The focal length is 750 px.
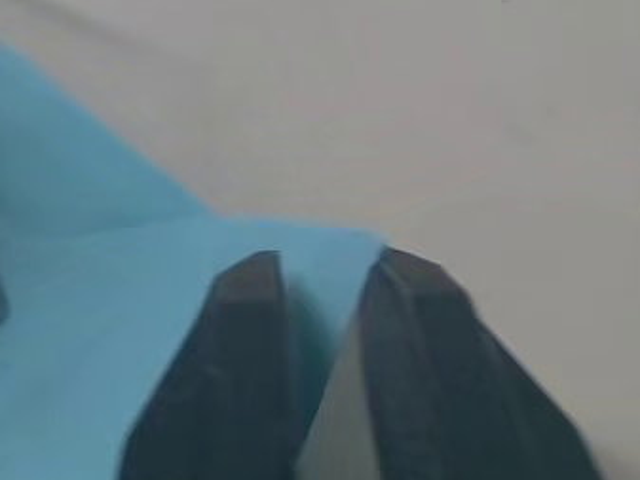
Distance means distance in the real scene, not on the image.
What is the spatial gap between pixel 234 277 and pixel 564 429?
0.129 ft

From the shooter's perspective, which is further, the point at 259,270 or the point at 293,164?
the point at 293,164

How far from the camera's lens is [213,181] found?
14.4cm

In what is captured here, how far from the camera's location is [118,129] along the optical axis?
15.1 centimetres

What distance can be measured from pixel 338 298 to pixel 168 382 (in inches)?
1.93

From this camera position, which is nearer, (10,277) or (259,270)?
(259,270)

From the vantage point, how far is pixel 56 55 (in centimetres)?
16.6

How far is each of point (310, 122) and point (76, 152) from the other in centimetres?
4.9

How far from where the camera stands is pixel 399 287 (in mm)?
82

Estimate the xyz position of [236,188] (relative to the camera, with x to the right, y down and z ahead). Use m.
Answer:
(-0.016, -0.010, 0.142)

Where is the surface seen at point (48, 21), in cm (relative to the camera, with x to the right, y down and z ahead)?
(-6.6, -5.3, 17.3)

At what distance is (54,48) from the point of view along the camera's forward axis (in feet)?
0.550

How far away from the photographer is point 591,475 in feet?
0.226

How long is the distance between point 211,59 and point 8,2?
0.195 ft

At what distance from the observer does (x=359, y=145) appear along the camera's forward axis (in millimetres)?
148

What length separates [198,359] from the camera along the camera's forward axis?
0.244ft

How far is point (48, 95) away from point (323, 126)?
2.38 inches

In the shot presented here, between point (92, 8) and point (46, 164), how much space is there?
4.8 cm

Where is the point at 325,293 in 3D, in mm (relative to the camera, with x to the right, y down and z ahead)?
(1, 8, 121)

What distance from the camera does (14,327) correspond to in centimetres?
13.6
